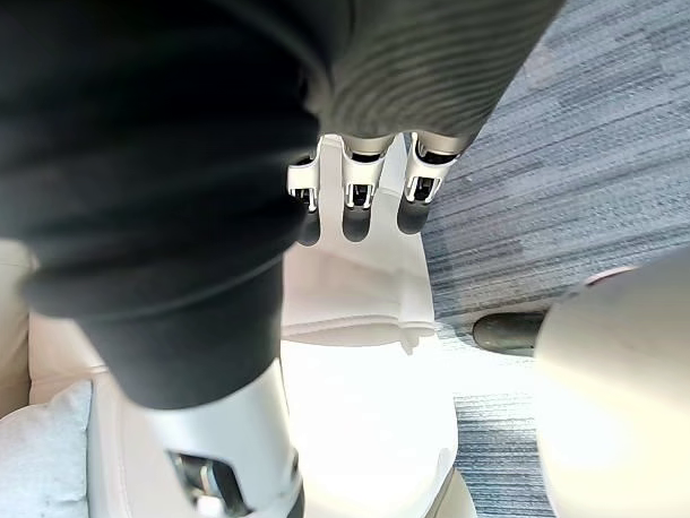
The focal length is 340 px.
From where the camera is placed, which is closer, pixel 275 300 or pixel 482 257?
pixel 275 300

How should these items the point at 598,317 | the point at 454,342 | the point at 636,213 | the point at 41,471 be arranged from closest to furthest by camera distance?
the point at 598,317
the point at 41,471
the point at 636,213
the point at 454,342

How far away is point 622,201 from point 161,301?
24.03 inches

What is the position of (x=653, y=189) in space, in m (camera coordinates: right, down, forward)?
(0.416, -0.094, 0.476)

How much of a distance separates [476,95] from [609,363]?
6.7 centimetres

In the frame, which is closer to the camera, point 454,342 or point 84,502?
point 84,502

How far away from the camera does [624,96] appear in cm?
50.2

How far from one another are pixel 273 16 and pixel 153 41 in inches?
0.59

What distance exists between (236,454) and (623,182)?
0.611 metres

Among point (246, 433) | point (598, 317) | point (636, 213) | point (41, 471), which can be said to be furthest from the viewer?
point (636, 213)

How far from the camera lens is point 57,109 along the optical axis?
3.7cm

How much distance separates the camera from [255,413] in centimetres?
6.1

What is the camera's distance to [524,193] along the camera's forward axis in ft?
1.798

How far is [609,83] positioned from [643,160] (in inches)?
4.90

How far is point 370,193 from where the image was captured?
0.557 ft

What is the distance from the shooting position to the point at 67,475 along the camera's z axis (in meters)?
0.332

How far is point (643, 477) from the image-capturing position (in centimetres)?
6.9

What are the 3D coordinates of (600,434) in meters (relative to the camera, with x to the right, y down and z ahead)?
(0.057, 0.040, 0.077)

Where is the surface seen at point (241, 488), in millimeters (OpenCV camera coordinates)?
(-19, 43, 62)

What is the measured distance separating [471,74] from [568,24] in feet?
2.147

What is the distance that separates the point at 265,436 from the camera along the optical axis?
0.207ft

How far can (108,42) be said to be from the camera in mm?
37

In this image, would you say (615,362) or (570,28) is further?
(570,28)
